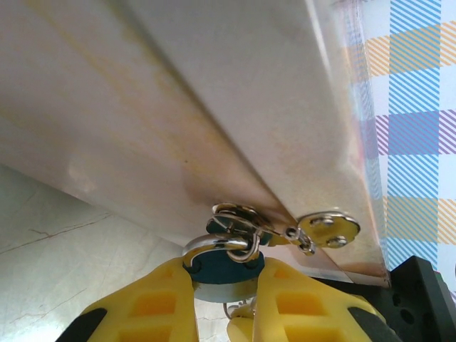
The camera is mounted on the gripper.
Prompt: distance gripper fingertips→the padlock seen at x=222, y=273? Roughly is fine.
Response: 1 centimetre

